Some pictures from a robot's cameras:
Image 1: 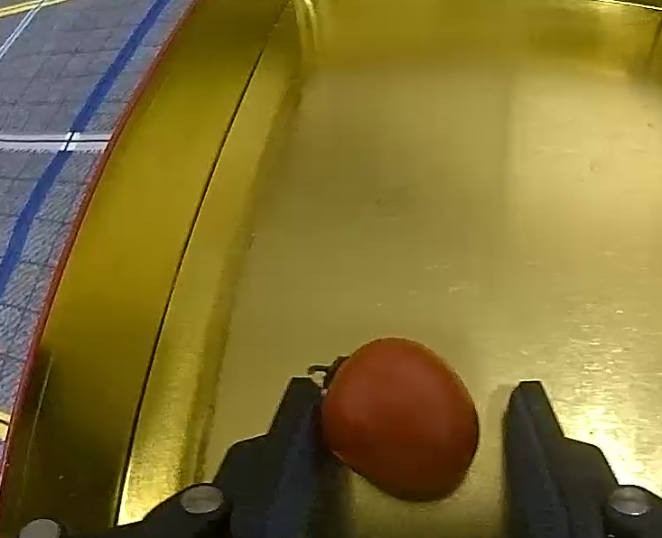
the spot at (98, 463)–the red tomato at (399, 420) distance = 7.6cm
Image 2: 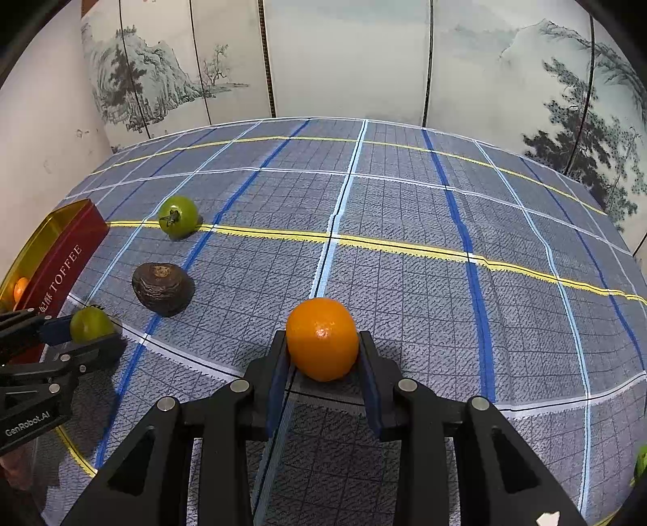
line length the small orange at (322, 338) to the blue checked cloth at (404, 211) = 14.9cm
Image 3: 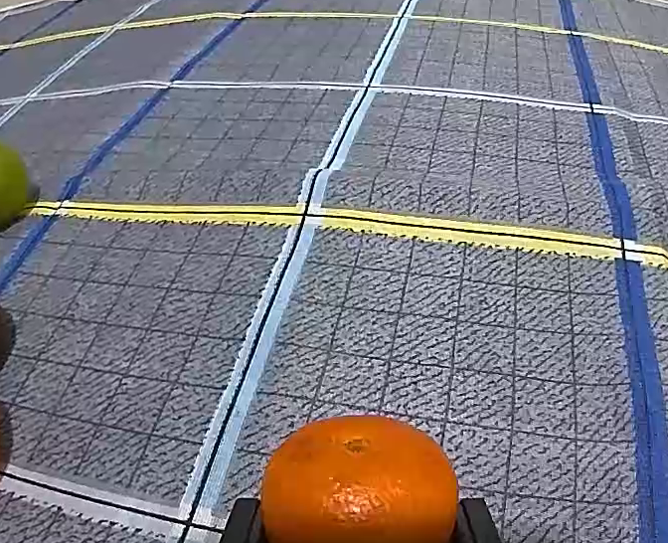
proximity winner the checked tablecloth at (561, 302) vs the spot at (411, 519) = The spot at (411, 519)
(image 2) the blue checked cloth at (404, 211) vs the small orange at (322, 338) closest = The small orange
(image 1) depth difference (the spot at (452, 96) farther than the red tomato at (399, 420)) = 7.1cm
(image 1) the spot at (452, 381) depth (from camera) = 11.2cm
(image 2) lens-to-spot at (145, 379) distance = 11.5cm
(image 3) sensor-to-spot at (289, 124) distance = 25.8cm
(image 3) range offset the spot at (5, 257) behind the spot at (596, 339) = 5.3cm
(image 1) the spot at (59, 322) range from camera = 10.9cm
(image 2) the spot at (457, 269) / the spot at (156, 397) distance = 21.3cm
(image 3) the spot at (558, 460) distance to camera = 13.1cm
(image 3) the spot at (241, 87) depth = 29.4cm
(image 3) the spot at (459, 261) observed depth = 18.4cm
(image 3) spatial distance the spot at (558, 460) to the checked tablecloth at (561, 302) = 5.3cm
